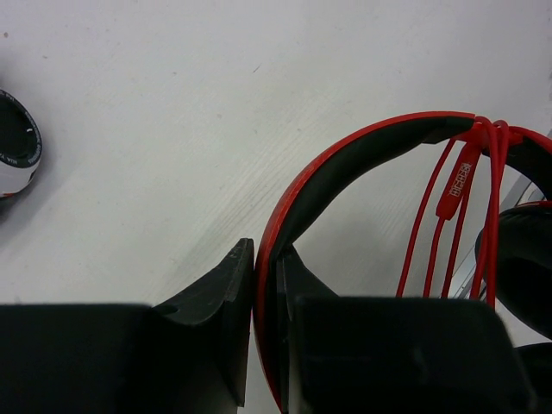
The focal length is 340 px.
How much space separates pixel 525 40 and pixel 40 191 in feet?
1.685

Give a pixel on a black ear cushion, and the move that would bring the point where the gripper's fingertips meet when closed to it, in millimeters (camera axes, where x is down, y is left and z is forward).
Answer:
(522,259), offset (7, -124, 12)

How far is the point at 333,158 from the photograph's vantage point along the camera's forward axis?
0.131 metres

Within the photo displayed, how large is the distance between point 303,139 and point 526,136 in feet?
0.663

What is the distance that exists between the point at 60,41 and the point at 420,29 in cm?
37.0

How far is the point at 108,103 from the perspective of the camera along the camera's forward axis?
325 mm

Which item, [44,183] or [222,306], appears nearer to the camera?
[222,306]

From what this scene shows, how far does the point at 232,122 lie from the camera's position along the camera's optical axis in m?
0.326

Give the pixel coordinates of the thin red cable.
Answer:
[492, 197]

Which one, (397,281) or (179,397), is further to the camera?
(397,281)

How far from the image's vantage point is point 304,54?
34.3 cm

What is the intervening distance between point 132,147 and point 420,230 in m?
0.283

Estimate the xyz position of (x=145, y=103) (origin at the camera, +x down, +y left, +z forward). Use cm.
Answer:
(-10.4, 12.9, 32.6)

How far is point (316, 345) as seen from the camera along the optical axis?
3.3 cm

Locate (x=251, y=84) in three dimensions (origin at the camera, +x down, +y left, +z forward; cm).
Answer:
(-12.6, 2.7, 33.4)

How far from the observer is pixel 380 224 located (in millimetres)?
315

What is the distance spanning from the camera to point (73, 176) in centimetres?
31.1

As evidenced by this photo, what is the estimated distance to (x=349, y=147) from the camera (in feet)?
0.437

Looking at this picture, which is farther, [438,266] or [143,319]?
[438,266]

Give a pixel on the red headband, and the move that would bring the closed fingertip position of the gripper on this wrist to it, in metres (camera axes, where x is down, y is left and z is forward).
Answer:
(345, 151), offset (-0.040, -0.032, -0.017)
